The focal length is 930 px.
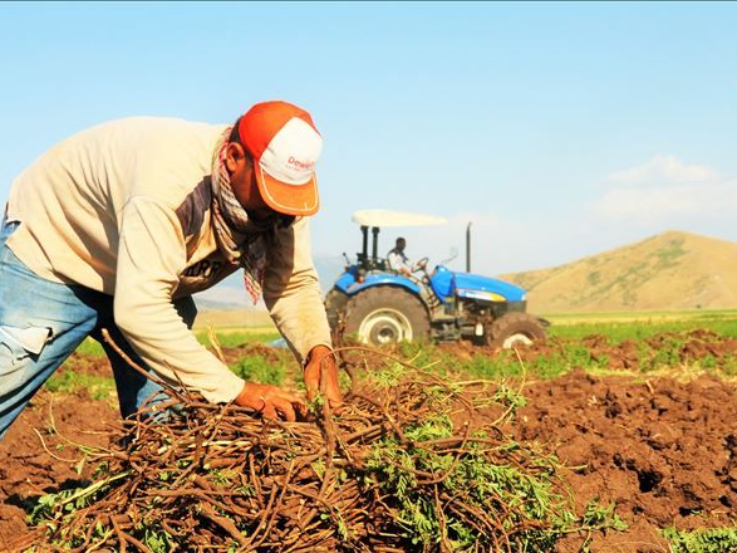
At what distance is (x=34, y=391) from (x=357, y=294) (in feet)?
33.7

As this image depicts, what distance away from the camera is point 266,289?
4.21 m

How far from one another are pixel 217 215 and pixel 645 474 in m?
3.17

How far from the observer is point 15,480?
5.37m

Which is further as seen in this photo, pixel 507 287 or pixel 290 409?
pixel 507 287

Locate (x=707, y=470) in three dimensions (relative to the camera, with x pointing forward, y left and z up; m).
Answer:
(5.29, -1.94, -1.11)

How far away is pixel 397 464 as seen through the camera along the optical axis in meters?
3.06

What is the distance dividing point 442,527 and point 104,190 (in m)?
1.80

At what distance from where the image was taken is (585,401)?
778 cm

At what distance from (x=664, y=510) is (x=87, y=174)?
10.9 feet

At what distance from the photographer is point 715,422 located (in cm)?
663

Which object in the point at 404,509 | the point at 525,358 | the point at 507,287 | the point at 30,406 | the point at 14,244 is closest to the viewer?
the point at 404,509

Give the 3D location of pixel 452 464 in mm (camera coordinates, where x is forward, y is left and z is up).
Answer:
(3059, -278, -620)

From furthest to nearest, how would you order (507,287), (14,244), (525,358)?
1. (507,287)
2. (525,358)
3. (14,244)

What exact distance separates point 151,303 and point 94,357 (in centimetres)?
1266

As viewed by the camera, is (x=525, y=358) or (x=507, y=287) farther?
(x=507, y=287)

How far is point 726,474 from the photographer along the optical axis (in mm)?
5356

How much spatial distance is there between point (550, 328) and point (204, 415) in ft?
79.8

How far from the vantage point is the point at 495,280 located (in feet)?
51.6

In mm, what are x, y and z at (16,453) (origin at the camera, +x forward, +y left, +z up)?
(6195, 2337, -1173)

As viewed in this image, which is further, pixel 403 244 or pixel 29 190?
pixel 403 244

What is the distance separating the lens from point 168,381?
3394 millimetres

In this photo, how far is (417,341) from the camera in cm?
1380
